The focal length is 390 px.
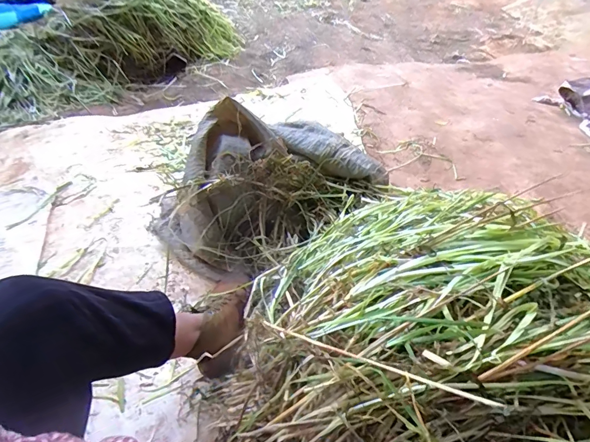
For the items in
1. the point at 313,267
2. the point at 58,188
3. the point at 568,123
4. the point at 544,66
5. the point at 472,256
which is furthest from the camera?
the point at 544,66

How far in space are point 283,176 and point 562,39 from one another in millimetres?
2007

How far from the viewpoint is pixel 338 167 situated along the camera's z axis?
1014mm

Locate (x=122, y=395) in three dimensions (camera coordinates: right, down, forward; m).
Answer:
(-0.326, 0.330, 0.731)

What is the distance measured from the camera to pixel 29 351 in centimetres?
44.1

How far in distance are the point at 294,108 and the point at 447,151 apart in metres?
0.598

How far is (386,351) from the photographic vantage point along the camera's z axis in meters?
0.464

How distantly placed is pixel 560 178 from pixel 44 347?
134.2cm

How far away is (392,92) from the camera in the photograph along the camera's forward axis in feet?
5.234

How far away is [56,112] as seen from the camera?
1.595 m

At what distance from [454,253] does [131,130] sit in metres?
1.374

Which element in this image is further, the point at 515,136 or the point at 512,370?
the point at 515,136

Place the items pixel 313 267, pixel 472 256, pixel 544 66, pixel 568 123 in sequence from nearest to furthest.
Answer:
pixel 472 256, pixel 313 267, pixel 568 123, pixel 544 66

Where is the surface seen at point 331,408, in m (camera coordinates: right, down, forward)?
(0.044, 0.227, 0.470)

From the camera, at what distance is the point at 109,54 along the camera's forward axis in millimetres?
1815

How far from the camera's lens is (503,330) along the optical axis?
1.506 ft

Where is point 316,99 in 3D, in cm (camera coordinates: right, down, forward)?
(8.9, -49.6, 157.8)

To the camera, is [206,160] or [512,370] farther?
[206,160]

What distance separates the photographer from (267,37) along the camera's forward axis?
2158 mm

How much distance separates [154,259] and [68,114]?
3.288 ft

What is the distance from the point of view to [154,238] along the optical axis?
1027 mm

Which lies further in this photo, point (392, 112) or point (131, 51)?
point (131, 51)

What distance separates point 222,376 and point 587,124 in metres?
1.495
